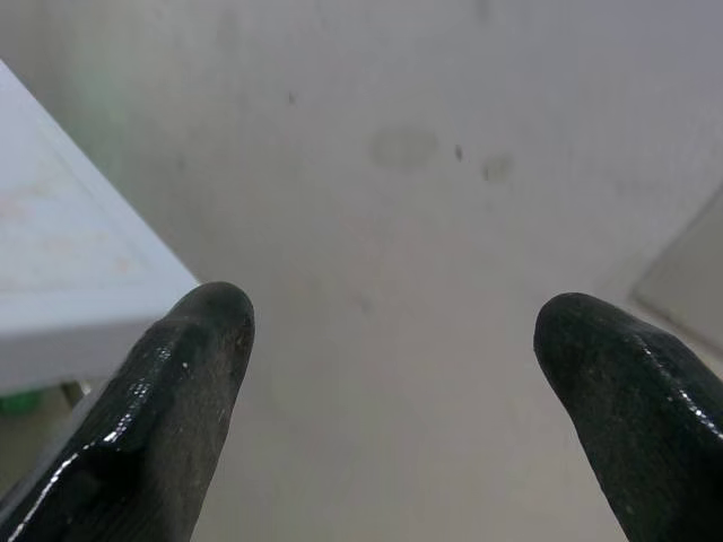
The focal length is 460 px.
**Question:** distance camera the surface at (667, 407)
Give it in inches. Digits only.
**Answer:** 2.5

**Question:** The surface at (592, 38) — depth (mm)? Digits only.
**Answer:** 340

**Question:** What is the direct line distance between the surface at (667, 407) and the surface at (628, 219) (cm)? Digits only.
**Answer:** 31.6

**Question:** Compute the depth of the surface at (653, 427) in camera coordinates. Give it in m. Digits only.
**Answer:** 0.066

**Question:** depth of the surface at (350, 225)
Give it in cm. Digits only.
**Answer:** 49.5

